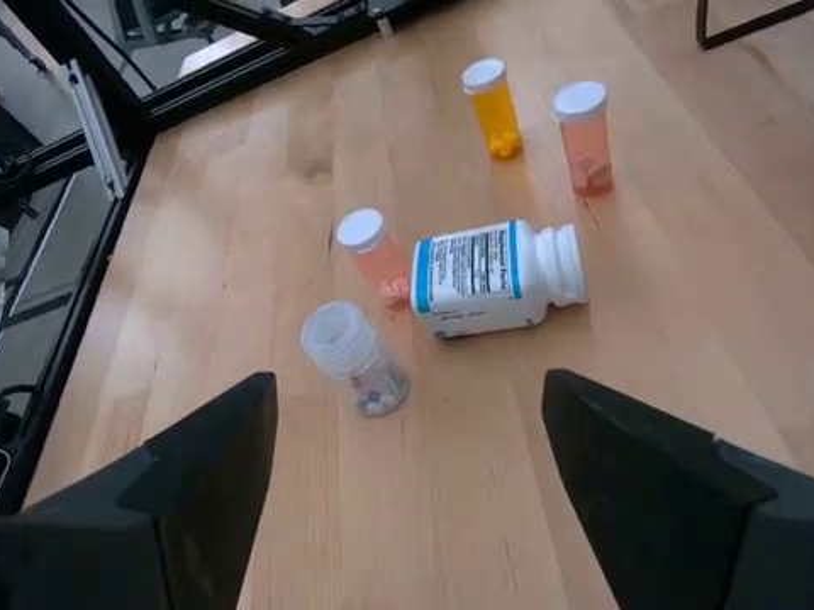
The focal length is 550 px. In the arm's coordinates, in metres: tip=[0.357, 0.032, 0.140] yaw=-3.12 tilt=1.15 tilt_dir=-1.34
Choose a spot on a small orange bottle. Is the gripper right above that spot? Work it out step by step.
Small orange bottle: at (485, 87)
Spot straight below the gripper: (557, 594)
Offset right in the picture ≈ 0.030 m, after correcting for the viewing angle (in raw pixels, the point is left of the landing spot)
Offset up in the picture ≈ 0.255 m
Picture right, in the arm's axes = (cos(yaw), sin(yaw)) = (cos(-3.12), sin(-3.12)) = (-1.000, -0.022)
Picture up, in the arm's axes = (-sin(yaw), cos(yaw)) = (0.022, -1.000)
Move = offset right × picture right + offset up × picture up = 0.030 × (-1.000, -0.022) + 0.255 × (0.022, -1.000) = (-0.024, -0.256) m
Target = tip + move = (0.357, 0.032) + (-0.024, -0.256) = (0.333, -0.224) m
Length of the move = √((-0.024)² + (-0.256)²) = 0.257 m
Lined up (within 0.02 m)? 0.257 ≥ 0.02, so no
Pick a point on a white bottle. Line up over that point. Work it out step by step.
White bottle: at (494, 270)
Spot straight below the gripper: (557, 594)
Offset right in the picture ≈ 0.008 m, after correcting for the viewing angle (in raw pixels, the point is left of the landing spot)
Offset up in the picture ≈ 0.132 m
Picture right, in the arm's axes = (cos(yaw), sin(yaw)) = (cos(-3.12), sin(-3.12)) = (-1.000, -0.022)
Picture up, in the arm's axes = (-sin(yaw), cos(yaw)) = (0.022, -1.000)
Move = offset right × picture right + offset up × picture up = 0.008 × (-1.000, -0.022) + 0.132 × (0.022, -1.000) = (-0.005, -0.132) m
Target = tip + move = (0.357, 0.032) + (-0.005, -0.132) = (0.352, -0.100) m
Length of the move = √((-0.005)² + (-0.132)²) = 0.132 m
Already lined up (within 0.02 m)? 0.132 ≥ 0.02, so no
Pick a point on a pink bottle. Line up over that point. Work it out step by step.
Pink bottle: at (380, 260)
Spot straight below the gripper: (557, 594)
Offset right in the picture ≈ -0.048 m
Offset up in the picture ≈ 0.159 m
Picture right, in the arm's axes = (cos(yaw), sin(yaw)) = (cos(-3.12), sin(-3.12)) = (-1.000, -0.022)
Picture up, in the arm's axes = (-sin(yaw), cos(yaw)) = (0.022, -1.000)
Move = offset right × picture right + offset up × picture up = -0.048 × (-1.000, -0.022) + 0.159 × (0.022, -1.000) = (0.051, -0.158) m
Target = tip + move = (0.357, 0.032) + (0.051, -0.158) = (0.408, -0.126) m
Length of the move = √(0.051² + (-0.158)²) = 0.166 m
Already lined up (within 0.02 m)? 0.166 ≥ 0.02, so no
